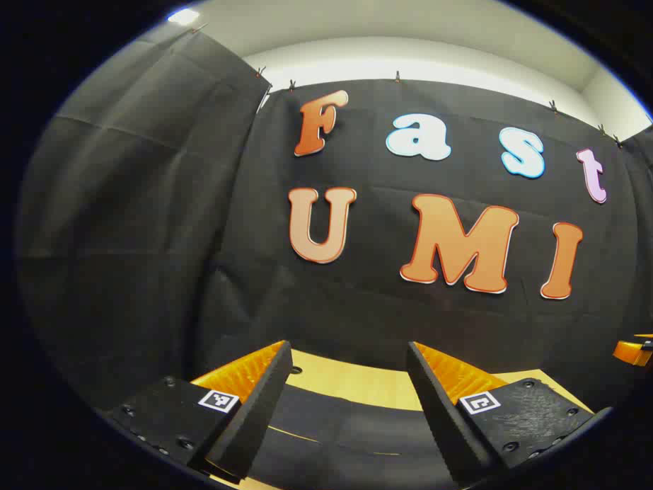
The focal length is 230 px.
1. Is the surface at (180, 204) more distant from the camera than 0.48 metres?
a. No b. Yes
b.
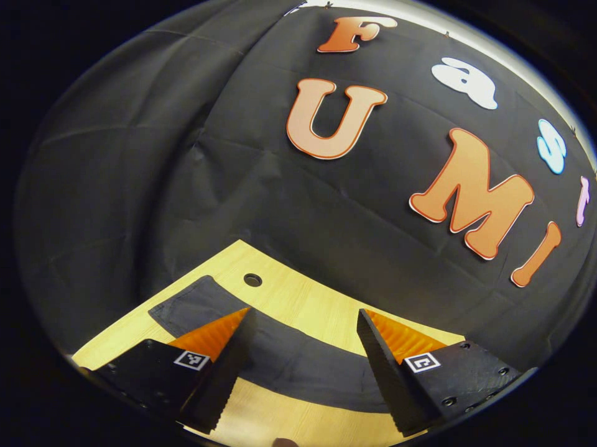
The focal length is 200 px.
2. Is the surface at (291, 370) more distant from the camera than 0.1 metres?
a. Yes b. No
a.
